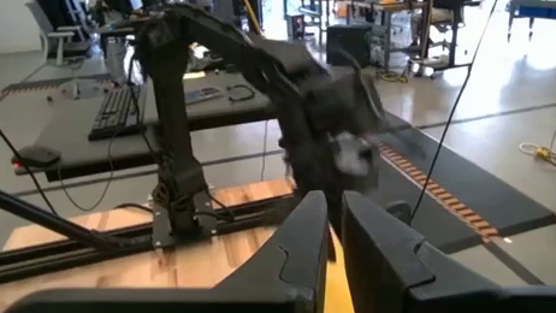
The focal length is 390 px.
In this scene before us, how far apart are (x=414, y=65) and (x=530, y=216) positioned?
3.379m

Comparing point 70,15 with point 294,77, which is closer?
point 294,77

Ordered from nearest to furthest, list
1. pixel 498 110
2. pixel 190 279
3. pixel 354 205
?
pixel 354 205 < pixel 190 279 < pixel 498 110

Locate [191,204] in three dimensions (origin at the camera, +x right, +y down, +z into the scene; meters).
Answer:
(-0.169, 0.093, 0.788)

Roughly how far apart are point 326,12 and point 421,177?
395.7 centimetres

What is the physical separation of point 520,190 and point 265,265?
9.490ft

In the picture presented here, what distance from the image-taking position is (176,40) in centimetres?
59.4

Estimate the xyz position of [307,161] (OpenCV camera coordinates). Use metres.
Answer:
(0.036, 0.006, 0.471)

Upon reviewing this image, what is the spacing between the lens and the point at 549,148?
117.18 inches

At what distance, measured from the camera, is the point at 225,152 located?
3.157 m

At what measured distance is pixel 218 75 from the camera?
1.411m

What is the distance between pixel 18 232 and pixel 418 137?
2.995 metres

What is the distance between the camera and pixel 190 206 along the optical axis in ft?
2.577

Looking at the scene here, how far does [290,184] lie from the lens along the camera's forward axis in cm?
95.0

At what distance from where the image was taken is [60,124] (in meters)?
1.242

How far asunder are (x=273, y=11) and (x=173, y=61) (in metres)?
5.653

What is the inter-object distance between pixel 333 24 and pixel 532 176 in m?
3.600

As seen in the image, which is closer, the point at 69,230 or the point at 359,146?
the point at 359,146

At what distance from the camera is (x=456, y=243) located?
2.053m

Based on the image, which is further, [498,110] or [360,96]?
[498,110]

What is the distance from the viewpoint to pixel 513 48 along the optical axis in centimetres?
583.7

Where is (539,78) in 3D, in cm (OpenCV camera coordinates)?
(322.2, -95.5, 458.7)

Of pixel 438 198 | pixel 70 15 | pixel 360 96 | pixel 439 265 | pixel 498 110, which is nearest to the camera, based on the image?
pixel 439 265
